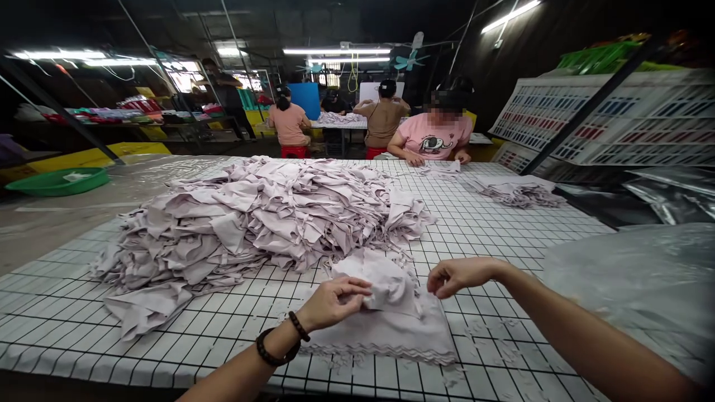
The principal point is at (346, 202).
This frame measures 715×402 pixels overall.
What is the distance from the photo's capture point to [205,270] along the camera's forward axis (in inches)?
17.04

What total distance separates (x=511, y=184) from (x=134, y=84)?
9.35 meters

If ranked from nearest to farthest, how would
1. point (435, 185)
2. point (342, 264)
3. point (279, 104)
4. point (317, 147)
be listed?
point (342, 264), point (435, 185), point (279, 104), point (317, 147)

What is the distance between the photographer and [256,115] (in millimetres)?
3573

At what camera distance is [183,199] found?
0.46 metres

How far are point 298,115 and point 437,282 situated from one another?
2305 mm

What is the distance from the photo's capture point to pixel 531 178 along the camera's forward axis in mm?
818

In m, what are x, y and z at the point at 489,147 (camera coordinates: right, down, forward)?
(1.222, -0.621, 1.499)

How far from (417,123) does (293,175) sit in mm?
982

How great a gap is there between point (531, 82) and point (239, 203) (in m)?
1.79

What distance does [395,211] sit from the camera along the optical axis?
1.861 feet

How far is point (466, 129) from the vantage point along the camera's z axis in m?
1.07

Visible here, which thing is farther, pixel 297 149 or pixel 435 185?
pixel 297 149

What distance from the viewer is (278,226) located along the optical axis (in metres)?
0.46

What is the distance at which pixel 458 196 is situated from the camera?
817 millimetres

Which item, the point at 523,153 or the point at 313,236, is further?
the point at 523,153

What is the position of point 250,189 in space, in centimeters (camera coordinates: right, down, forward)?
(-27.6, -4.9, 50.4)

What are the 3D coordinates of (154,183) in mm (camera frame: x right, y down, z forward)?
(-1026, -131, 939)

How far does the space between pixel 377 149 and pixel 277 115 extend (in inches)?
47.46

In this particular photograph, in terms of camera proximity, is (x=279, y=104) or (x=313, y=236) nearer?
(x=313, y=236)

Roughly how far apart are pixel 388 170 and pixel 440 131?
466 millimetres

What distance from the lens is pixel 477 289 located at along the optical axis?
1.417 feet

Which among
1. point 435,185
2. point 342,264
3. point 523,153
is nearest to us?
point 342,264
